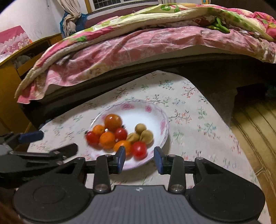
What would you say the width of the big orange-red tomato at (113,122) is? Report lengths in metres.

0.041

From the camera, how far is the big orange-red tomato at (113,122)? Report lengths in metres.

0.280

